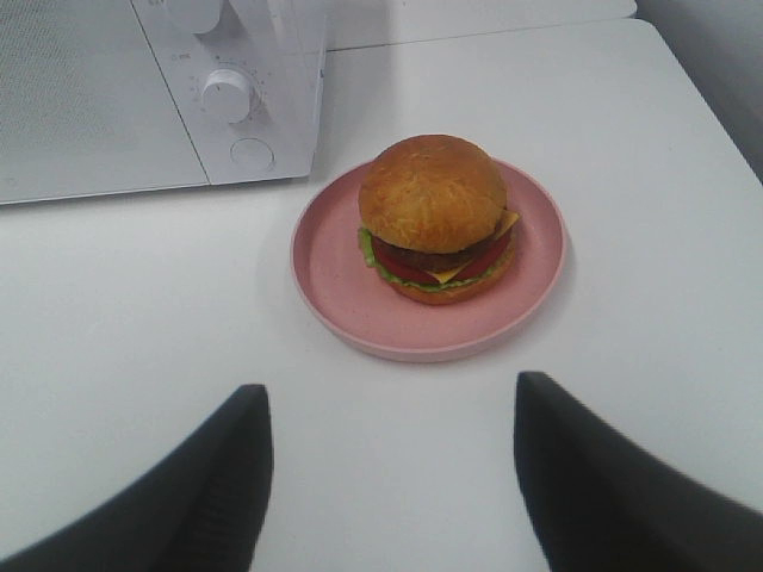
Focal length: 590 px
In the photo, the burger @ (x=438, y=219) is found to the right of the gripper.
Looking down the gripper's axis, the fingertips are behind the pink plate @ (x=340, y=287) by 32.1 centimeters.
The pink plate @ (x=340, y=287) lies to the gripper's left.
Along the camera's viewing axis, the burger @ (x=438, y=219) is 37.7 centimeters out.
